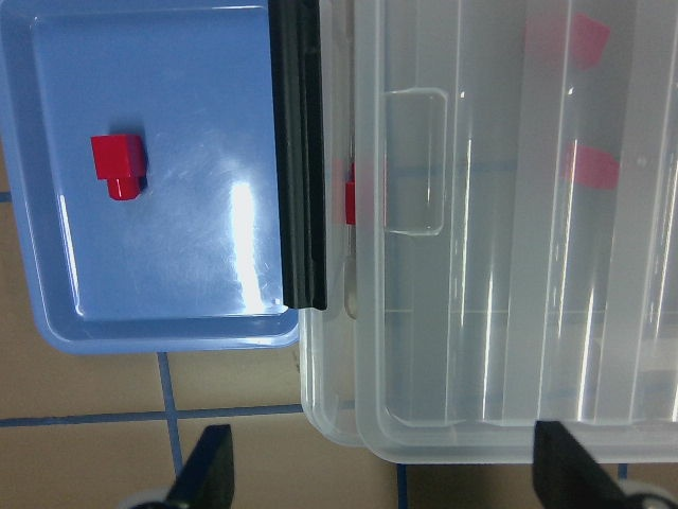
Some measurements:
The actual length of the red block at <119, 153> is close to 57 mm.
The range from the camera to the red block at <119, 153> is 429 mm.
